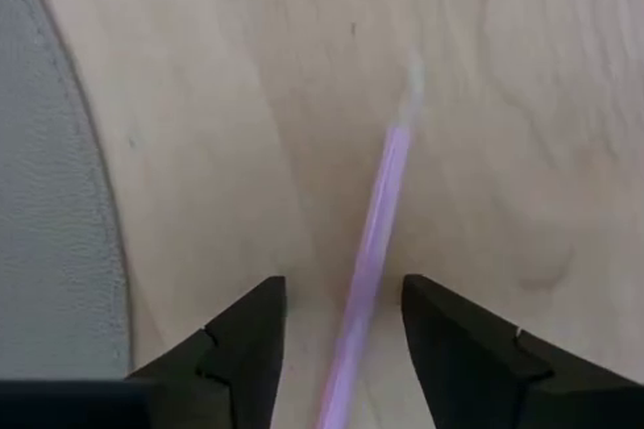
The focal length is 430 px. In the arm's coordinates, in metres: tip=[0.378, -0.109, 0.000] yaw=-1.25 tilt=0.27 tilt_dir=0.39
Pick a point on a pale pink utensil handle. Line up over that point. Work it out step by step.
Pale pink utensil handle: at (335, 408)
Where the gripper would land: (340, 288)
Offset right in the picture ~ -0.001 m
Offset up in the picture ~ -0.034 m
Picture right, in the arm's axes = (cos(yaw), sin(yaw)) = (cos(-1.25), sin(-1.25)) = (0.315, -0.949)
Picture up, in the arm's axes = (-sin(yaw), cos(yaw)) = (0.949, 0.315)
Move = offset right * picture right + offset up * picture up = -0.001 * (0.315, -0.949) + (-0.034) * (0.949, 0.315) = (-0.033, -0.010) m
Target = tip + move = (0.378, -0.109) + (-0.033, -0.010) = (0.345, -0.119) m
Distance to move = sqrt((-0.033)**2 + (-0.010)**2) = 0.034 m
Already lined up (within 0.02 m)? 0.034 >= 0.02, so no
